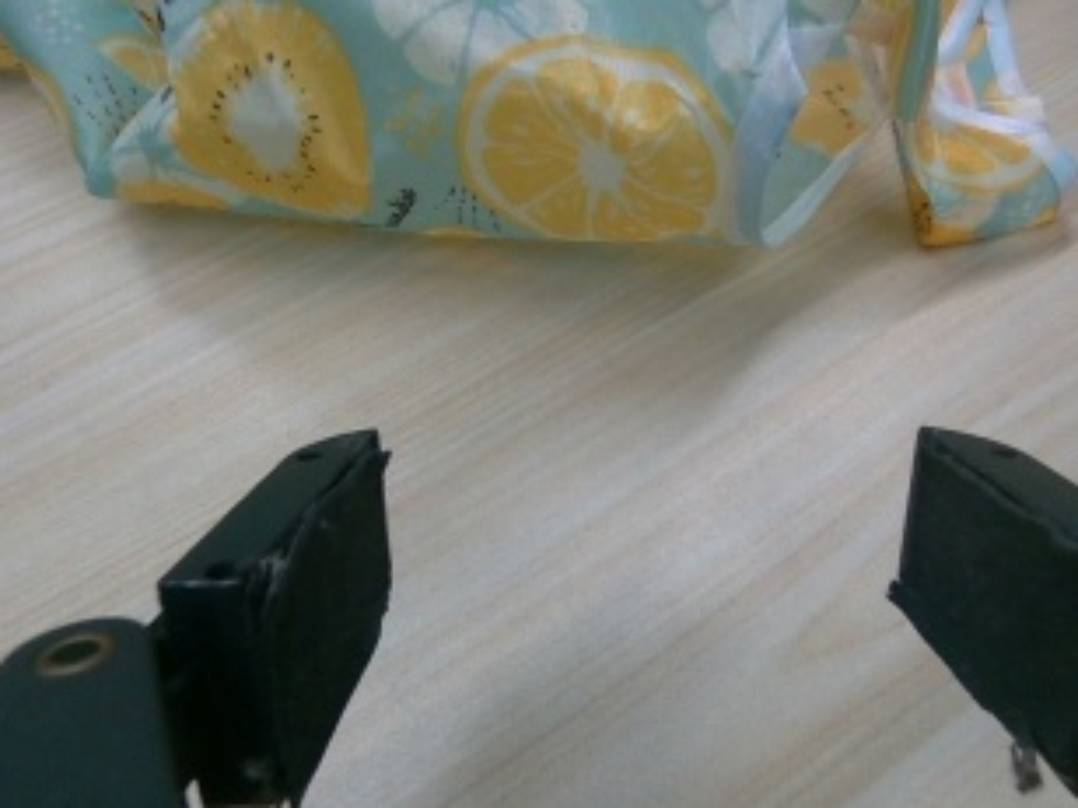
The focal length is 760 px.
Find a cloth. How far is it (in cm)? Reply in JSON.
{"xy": [607, 120], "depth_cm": 14.3}
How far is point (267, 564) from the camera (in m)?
0.067
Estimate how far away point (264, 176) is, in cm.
16.6
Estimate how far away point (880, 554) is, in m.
0.141
